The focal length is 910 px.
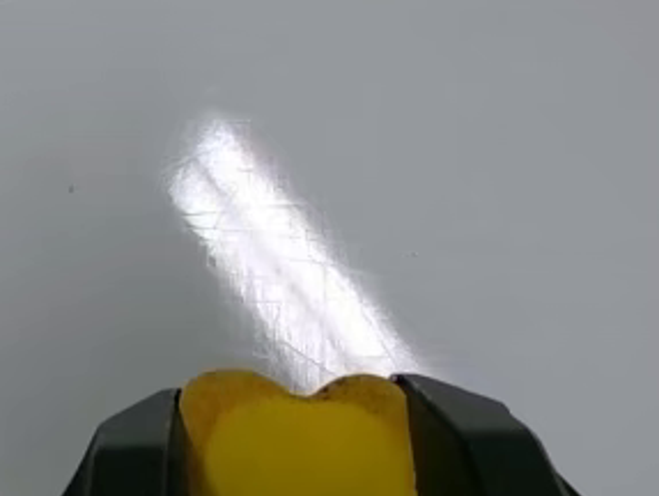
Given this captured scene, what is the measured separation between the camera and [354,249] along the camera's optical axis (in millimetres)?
133

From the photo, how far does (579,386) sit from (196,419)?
0.055 meters

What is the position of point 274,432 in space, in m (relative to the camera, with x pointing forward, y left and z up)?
(0.093, 0.006, -0.019)

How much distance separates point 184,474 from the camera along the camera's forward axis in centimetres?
8.7

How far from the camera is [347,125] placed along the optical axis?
5.53 inches

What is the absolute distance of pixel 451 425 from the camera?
89mm

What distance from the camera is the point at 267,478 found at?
90mm

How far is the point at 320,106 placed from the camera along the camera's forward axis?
0.142 metres

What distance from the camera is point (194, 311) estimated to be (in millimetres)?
130

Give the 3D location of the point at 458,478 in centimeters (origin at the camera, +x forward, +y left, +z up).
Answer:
(8.4, -1.2, -2.1)

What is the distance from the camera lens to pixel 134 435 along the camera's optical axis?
0.293 ft

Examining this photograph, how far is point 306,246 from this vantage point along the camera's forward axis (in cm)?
13.4

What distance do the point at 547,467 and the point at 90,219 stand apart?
81mm

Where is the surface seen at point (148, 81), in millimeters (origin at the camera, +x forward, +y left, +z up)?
(146, 29, 27)
